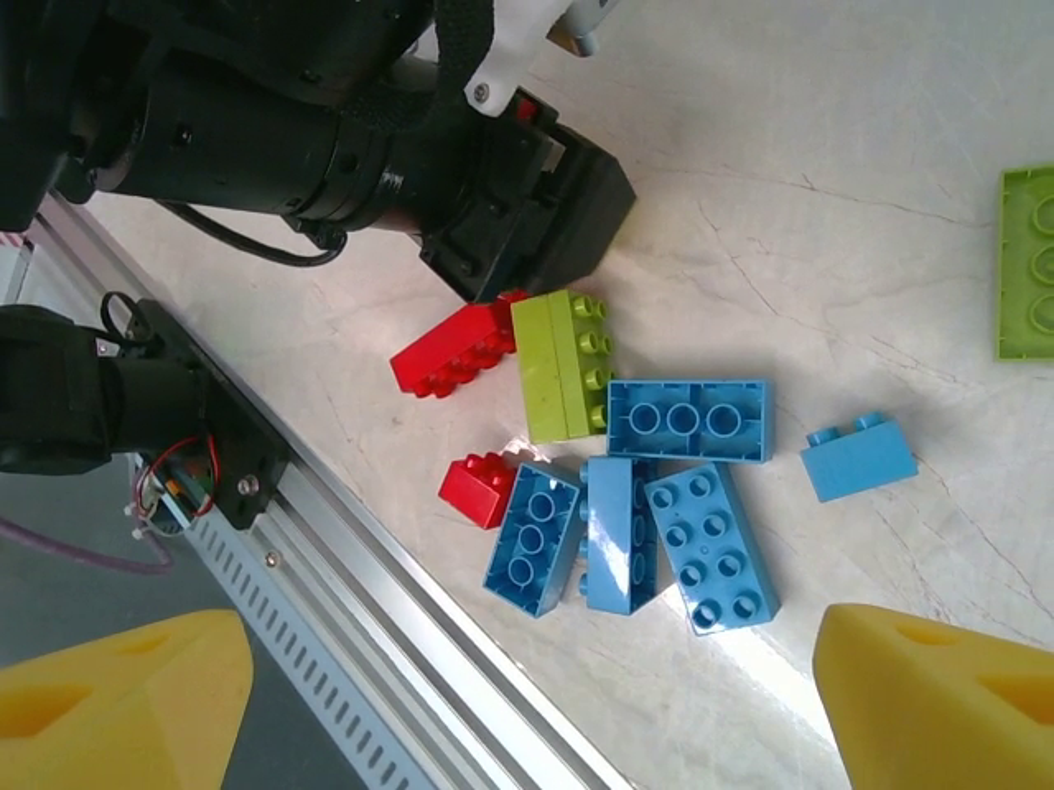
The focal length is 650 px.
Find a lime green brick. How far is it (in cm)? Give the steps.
Location: (1026, 218)
Edge pixels: (1026, 170), (1026, 357)
Span in the image = 357 - 170 = 187 px
Actual span ≈ 6.3 cm
Depth = focal length · actual span / span in the image = 650 · 6.3 / 187 = 21.9 cm
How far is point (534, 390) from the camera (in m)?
0.28
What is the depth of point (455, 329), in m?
0.30
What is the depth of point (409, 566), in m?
0.36
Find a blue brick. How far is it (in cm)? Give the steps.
Location: (697, 509)
Edge pixels: (685, 472), (739, 625)
Span in the image = √((739 - 685)² + (625 - 472)²) = 162 px
Actual span ≈ 6.2 cm
Depth = focal length · actual span / span in the image = 650 · 6.2 / 162 = 24.9 cm
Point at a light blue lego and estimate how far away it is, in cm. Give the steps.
Location: (858, 461)
Edge pixels: (850, 433), (868, 488)
Span in the image = √((868 - 850)² + (488 - 433)²) = 58 px
Actual span ≈ 1.9 cm
Depth = focal length · actual span / span in the image = 650 · 1.9 / 58 = 21.3 cm
